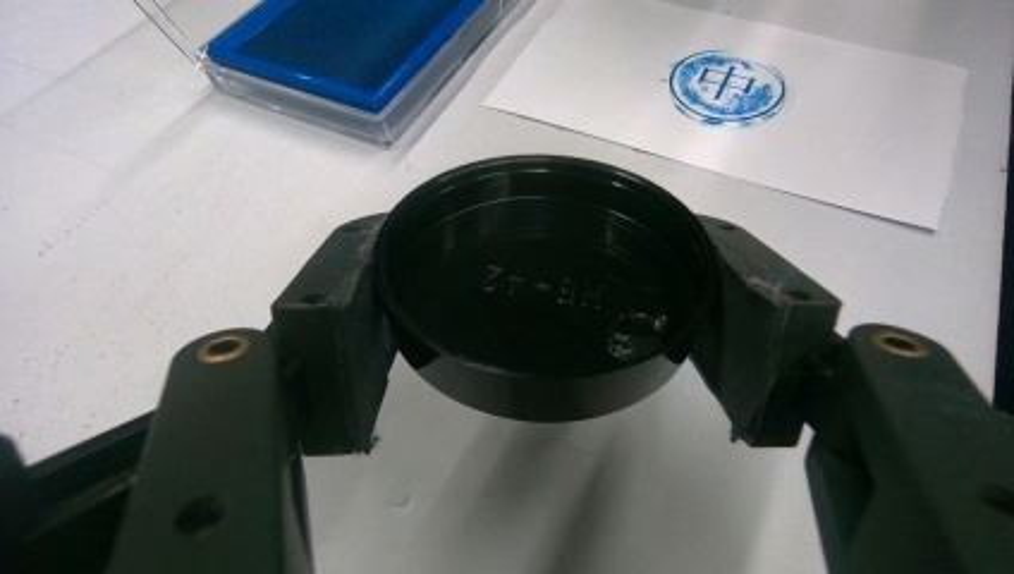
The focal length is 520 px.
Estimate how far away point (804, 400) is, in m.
0.068
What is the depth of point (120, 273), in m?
0.161
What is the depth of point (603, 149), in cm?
17.3
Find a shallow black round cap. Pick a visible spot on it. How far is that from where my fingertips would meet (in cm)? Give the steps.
Where the fingertips would meet: at (530, 264), depth ≈ 10.8 cm
Shallow black round cap: at (544, 300), depth ≈ 8.4 cm
Forward = object depth − fingertip depth = 8.4 − 10.8 = -2.4 cm
Right of the fingertips ≈ 0.1 cm
Down from the fingertips ≈ 0.7 cm
Total distance = √(forward² + right² + down²) = √((-2.4)² + 0.1² + 0.7²) = 2.5 cm
